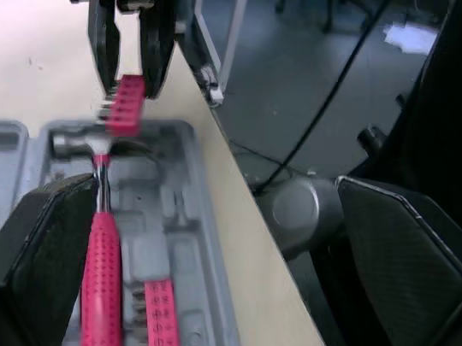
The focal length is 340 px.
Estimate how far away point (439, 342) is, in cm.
6.2
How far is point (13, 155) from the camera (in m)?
0.251
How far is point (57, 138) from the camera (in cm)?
24.9
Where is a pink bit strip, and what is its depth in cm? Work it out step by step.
Pixel: (159, 320)
Edge pixels: (146, 324), (177, 322)
Size in pixels = √((177 − 146)² + (324 − 322)²) = 31 px
True size ≈ 1.6 cm
Distance from the camera = focal length × true size / size in pixels = 340 × 1.6 / 31 = 17.5 cm
